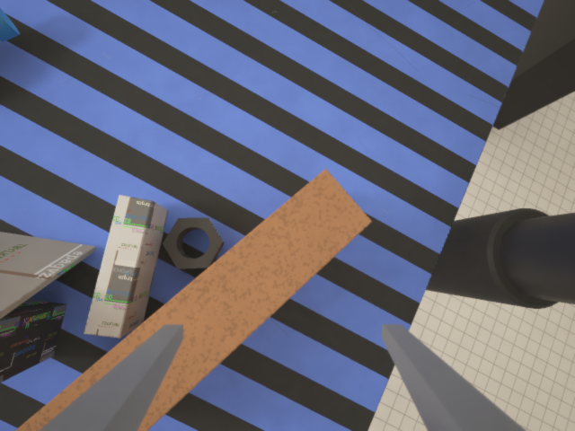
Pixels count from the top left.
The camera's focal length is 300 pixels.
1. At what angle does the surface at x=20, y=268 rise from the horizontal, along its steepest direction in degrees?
65°
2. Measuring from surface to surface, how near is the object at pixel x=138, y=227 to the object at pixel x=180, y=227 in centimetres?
0.7 cm
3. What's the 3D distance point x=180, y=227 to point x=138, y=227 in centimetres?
3.2 cm
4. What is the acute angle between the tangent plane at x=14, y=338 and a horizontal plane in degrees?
90°
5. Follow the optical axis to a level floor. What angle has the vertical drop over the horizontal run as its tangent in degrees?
79°
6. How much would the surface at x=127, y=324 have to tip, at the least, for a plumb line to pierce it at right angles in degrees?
89°
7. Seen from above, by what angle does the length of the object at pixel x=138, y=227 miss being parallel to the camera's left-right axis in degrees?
81°
